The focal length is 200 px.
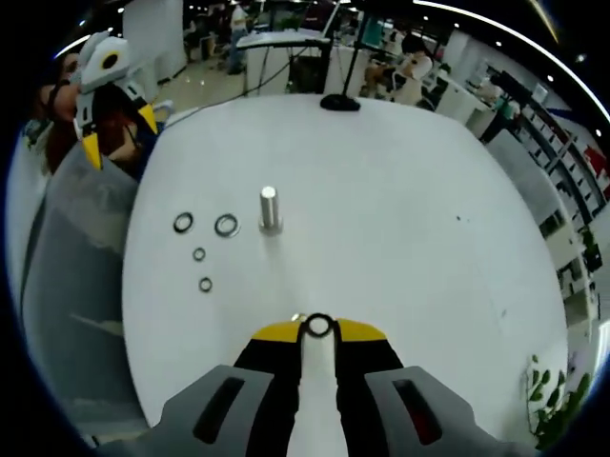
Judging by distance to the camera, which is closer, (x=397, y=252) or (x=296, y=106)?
(x=397, y=252)

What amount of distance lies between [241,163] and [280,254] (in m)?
0.182

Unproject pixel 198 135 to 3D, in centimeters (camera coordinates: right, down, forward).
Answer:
(-24.4, -21.0, 35.0)

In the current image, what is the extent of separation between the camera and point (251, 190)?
28.9cm

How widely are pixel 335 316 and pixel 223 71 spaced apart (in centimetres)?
424.2

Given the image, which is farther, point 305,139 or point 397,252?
point 305,139

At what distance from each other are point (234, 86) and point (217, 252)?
3.018m

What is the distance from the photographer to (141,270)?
20.3cm

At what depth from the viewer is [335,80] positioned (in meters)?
1.615

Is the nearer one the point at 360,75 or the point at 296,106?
the point at 296,106

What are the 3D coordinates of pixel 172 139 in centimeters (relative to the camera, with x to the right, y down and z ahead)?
(-31.3, -21.1, 34.1)

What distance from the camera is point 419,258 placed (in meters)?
0.266

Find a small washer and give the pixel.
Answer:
[319, 327]

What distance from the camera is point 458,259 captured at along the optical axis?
0.275 m

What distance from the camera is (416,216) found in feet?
1.006

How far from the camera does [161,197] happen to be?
10.39 inches

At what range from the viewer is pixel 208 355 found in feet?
0.565

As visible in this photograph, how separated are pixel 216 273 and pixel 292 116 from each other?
14.87 inches
